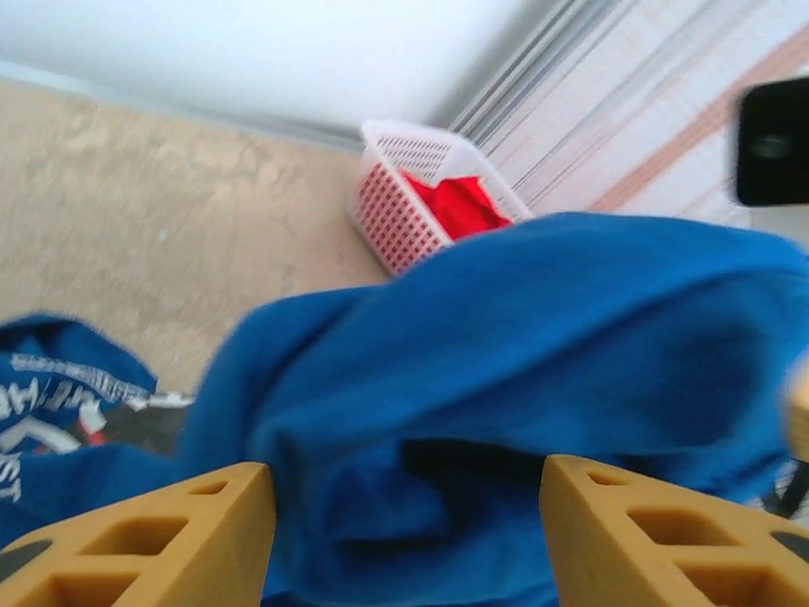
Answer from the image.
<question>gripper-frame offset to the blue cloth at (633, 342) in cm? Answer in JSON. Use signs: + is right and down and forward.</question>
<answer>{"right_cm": 4, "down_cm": -2, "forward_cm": 1}</answer>
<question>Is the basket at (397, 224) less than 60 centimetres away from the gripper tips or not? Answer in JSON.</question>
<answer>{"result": true}</answer>
